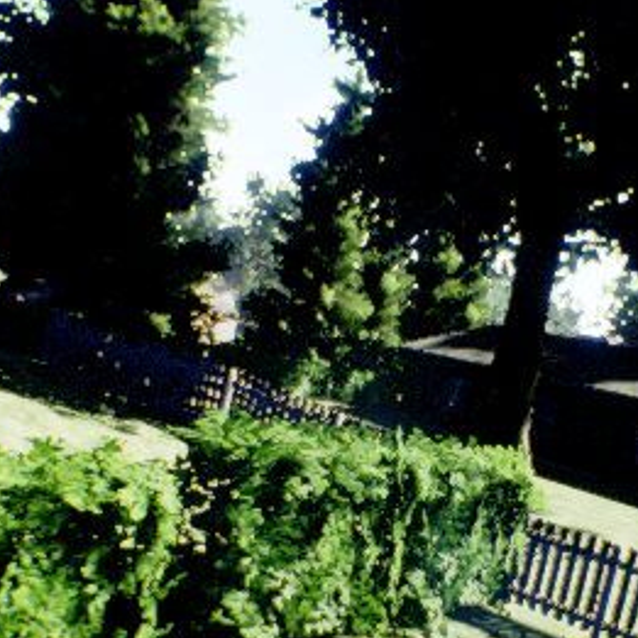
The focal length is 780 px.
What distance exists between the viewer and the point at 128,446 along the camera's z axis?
38.2 ft

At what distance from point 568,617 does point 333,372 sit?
31.7 metres

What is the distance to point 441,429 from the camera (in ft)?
119

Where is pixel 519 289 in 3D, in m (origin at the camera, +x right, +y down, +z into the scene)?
(6.94, -0.88, 26.66)

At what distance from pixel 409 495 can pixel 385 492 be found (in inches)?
23.8

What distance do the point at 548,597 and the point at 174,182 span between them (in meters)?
34.6

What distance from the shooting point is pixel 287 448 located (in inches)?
263

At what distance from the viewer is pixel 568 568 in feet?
30.9

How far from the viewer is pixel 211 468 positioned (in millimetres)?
7049

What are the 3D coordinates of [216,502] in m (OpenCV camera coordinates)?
(-0.86, 1.61, 6.75)

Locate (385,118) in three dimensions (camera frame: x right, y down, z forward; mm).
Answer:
(2526, -6690, 29023)

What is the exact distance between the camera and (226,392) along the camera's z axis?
45.7ft

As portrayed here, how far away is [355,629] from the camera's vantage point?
7.57 metres

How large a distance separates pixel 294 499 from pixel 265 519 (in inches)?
17.0

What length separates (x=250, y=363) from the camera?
120 feet

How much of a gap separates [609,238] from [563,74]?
659 cm

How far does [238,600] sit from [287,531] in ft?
2.33

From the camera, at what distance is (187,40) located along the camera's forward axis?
39796 millimetres
